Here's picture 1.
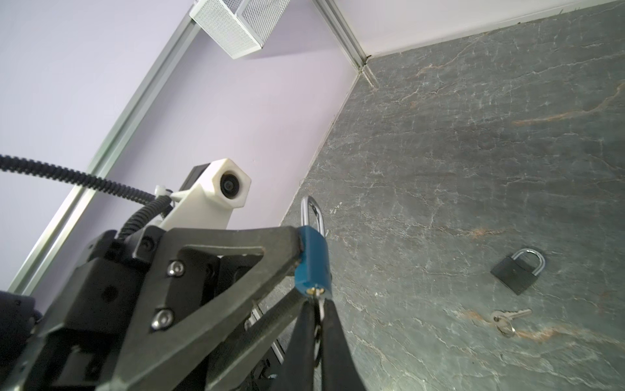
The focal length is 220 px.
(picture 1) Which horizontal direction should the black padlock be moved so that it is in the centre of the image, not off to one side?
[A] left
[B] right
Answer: A
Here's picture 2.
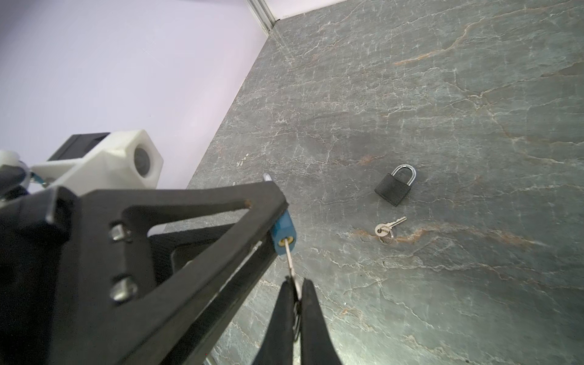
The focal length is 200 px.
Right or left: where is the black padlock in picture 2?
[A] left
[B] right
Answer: B
